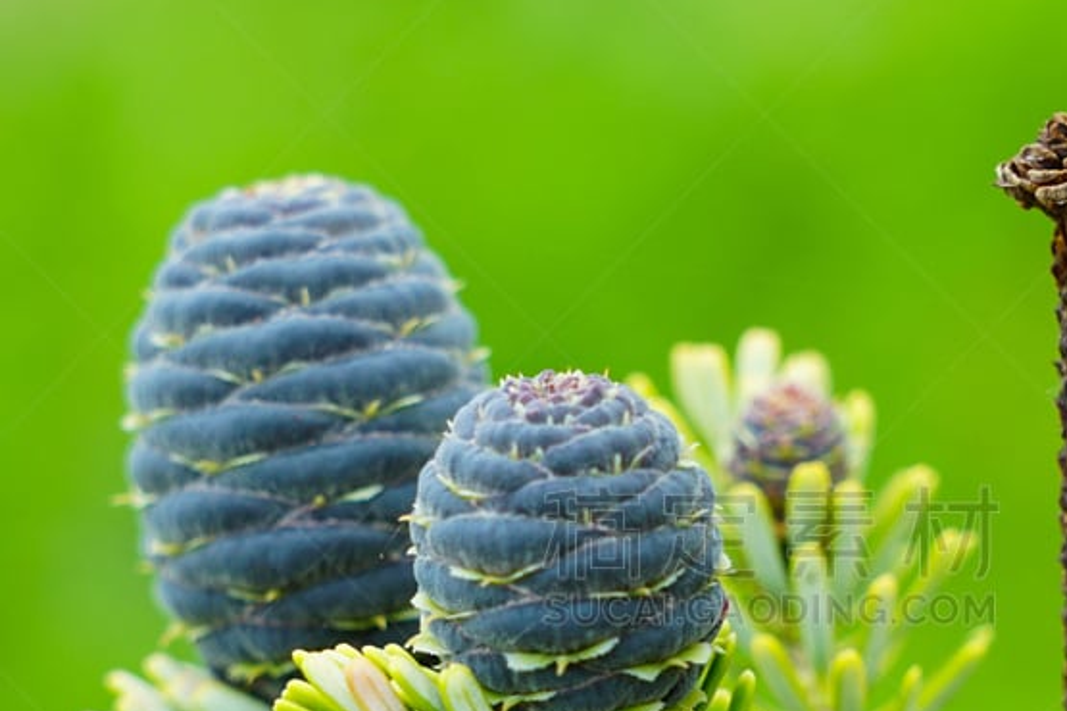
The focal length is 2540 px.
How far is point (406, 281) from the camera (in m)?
0.224
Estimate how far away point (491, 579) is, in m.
0.192
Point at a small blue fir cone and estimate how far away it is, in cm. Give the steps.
Pixel: (289, 419)
Edge pixels: (258, 692), (320, 177)
Size in pixels = √((320 - 258)² + (692 - 177)²) = 519 px
True size ≈ 4.5 cm
Depth = focal length · true size / size in pixels = 2540 · 4.5 / 519 = 22.0 cm
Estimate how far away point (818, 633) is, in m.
0.252
